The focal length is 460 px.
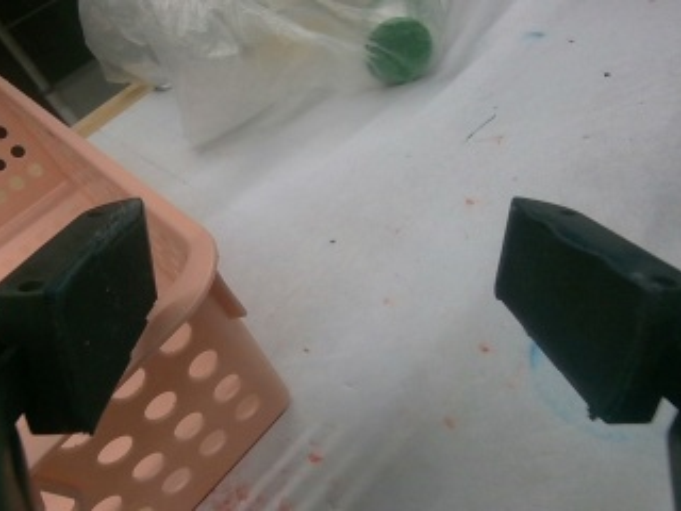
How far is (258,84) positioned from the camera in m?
0.275

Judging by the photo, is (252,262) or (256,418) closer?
(256,418)

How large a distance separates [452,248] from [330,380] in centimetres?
7.3

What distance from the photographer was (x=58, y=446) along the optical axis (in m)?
0.080

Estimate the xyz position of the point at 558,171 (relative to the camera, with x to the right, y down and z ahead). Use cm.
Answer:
(9.2, -3.6, 20.5)

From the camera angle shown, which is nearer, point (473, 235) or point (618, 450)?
point (618, 450)

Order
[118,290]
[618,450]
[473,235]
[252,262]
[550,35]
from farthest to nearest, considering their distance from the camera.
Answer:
[550,35], [252,262], [473,235], [618,450], [118,290]

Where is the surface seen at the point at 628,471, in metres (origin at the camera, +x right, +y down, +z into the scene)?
(0.076, 0.057, 0.129)

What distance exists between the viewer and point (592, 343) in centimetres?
8.2

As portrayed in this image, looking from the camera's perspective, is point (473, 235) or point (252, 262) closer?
point (473, 235)

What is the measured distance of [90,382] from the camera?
7.1 centimetres

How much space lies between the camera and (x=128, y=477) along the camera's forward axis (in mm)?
117

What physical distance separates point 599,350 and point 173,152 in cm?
29.1

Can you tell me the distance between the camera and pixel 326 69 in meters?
0.279

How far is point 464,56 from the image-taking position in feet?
0.933

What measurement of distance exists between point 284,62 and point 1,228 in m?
0.224

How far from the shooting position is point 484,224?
0.196 meters

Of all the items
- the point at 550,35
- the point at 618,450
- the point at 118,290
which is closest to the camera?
the point at 118,290

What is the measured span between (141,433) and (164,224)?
54 mm

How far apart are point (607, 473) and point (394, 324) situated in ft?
0.252

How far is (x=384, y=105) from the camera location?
274 millimetres

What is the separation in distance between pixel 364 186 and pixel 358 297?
67mm

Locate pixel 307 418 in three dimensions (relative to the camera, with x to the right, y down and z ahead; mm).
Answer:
(-12, 57, 161)
